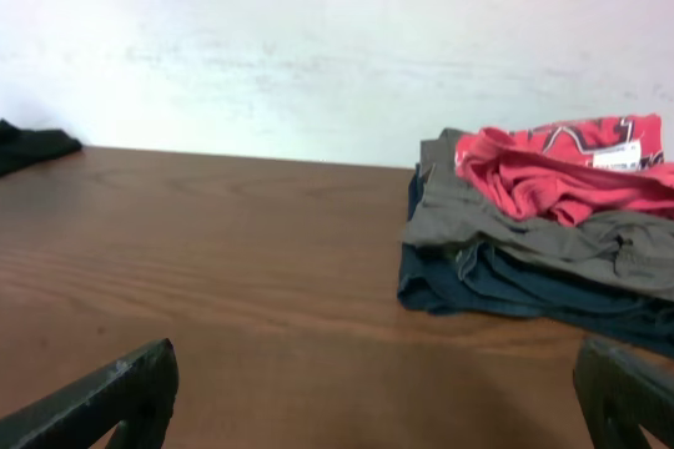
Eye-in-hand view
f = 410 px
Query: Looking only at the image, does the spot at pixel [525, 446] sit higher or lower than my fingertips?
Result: Lower.
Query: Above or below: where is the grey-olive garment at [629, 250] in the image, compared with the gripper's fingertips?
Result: Above.
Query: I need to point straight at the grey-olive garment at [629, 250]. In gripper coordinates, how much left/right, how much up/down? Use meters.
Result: Right by 0.188 meters; down by 0.070 meters.
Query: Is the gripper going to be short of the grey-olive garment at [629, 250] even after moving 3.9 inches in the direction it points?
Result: Yes.
